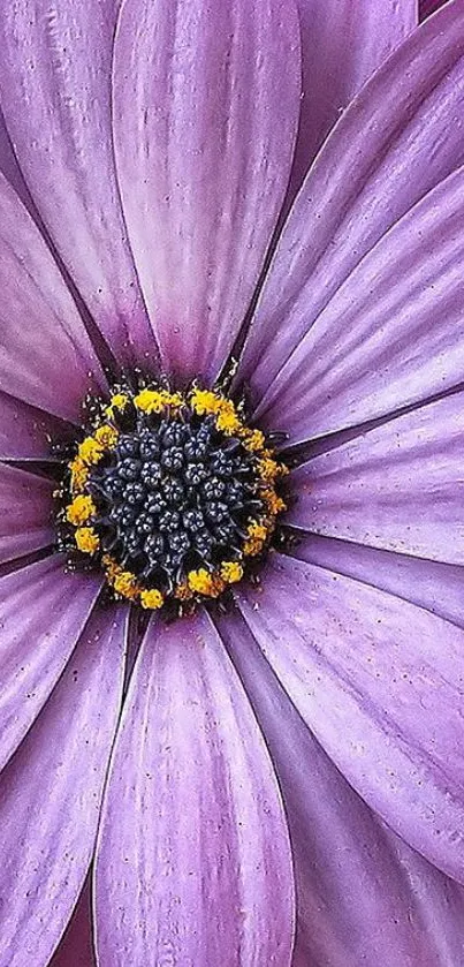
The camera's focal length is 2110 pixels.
Prompt: What distance separates the flower disc florets at (172, 495) from the camera in centimetres? Roughly is fine.
Response: ~12 centimeters.

